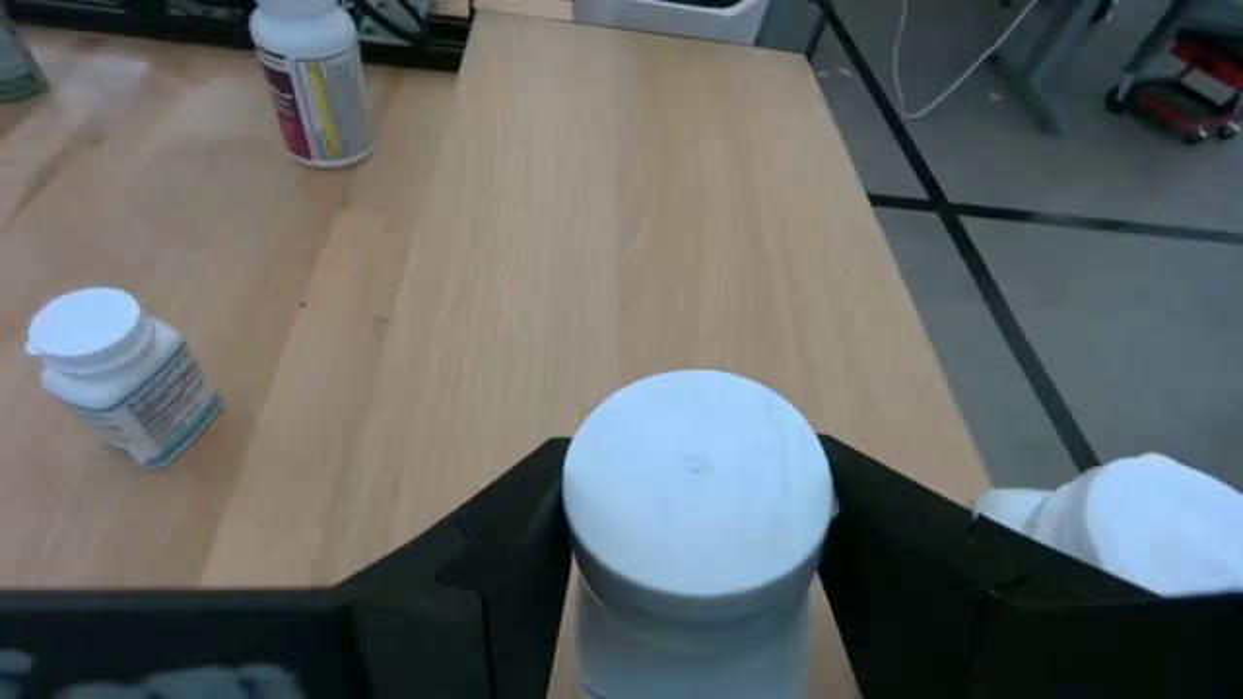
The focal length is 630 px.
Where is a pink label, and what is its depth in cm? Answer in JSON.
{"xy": [292, 123], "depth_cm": 44.3}
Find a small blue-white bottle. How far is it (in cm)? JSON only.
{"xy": [117, 379], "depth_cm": 26.8}
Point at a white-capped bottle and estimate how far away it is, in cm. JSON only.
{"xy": [694, 509], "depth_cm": 8.4}
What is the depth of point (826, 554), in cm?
9.2
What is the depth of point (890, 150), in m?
2.295
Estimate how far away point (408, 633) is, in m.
0.044
